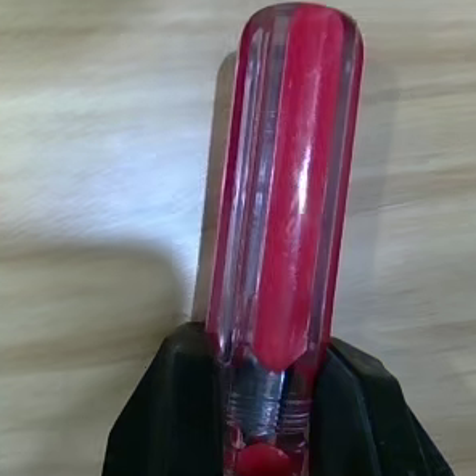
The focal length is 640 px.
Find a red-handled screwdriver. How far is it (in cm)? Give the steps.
Location: (280, 205)
Edge pixels: (215, 241), (338, 256)
Apparent size = sqrt((338 - 215)**2 + (256 - 241)**2) = 124 px
Actual size ~ 2.0 cm
Depth = focal length * actual size / apparent size = 640 * 2.0 / 124 = 10.3 cm
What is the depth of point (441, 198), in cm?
12.2
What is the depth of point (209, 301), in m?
0.108
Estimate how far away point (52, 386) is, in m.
0.115
